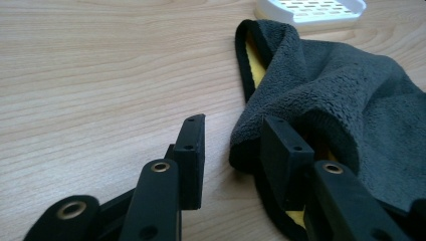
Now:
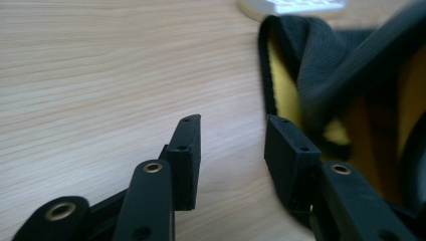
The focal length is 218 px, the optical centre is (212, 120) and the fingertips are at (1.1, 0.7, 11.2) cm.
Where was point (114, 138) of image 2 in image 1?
[139, 142]
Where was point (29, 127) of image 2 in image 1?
[59, 129]
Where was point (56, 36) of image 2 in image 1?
[84, 42]
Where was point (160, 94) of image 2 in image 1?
[182, 101]
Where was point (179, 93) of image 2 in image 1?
[200, 100]
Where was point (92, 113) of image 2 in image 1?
[118, 118]
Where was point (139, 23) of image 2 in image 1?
[161, 30]
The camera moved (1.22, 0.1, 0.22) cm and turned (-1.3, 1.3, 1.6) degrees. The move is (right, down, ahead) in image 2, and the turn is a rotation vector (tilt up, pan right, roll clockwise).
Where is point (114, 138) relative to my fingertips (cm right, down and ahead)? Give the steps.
Match in image 1: (139, 142)
Lens distortion: small
With the camera's turn undone = (139, 142) rotated by (1.3, -1.3, -1.6) degrees = (134, 139)
Shift in x = 134 − 114 = 20 px
Pixels from centre = 134 − 212 = -78 px
Depth = (focal length × move right − pixels from centre × move ahead) / shift = (218 × 1.22 − (-78) × 0.22) / 20 = (265.96 − (-17.16)) / 20 = 283.12 / 20 = 14.2 cm
Right of the camera = (x − centre x) × depth / focal length = (114 − 212) × 14.2 / 218 = -6.4 cm
Down from the camera = (y − centre y) × depth / focal length = (138 − 120) × 14.2 / 218 = 1.2 cm
Offset = (right, down, depth) − fingertips = (-6.4, 1.2, 14.2) − (1.1, 0.7, 11.2) = (-7.5, 0.5, 3.0) cm
Between the fingers? no
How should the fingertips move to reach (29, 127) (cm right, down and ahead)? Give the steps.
Match in image 1: (59, 129)
Lens distortion: small
With the camera's turn undone = (59, 129) rotated by (1.3, -1.3, -1.6) degrees = (52, 129)
Shift in x = 52 − 29 = 23 px
Pixels from centre = 52 − 212 = -160 px
Depth = (focal length × move right − pixels from centre × move ahead) / shift = (218 × 1.22 − (-160) × 0.22) / 23 = (265.96 − (-35.2)) / 23 = 301.16 / 23 = 13.1 cm
Right of the camera = (x − centre x) × depth / focal length = (29 − 212) × 13.1 / 218 = -11.0 cm
Down from the camera = (y − centre y) × depth / focal length = (127 − 120) × 13.1 / 218 = 0.4 cm
Offset = (right, down, depth) − fingertips = (-11.0, 0.4, 13.1) − (1.1, 0.7, 11.2) = (-12.1, -0.3, 1.9) cm
Between the fingers? no
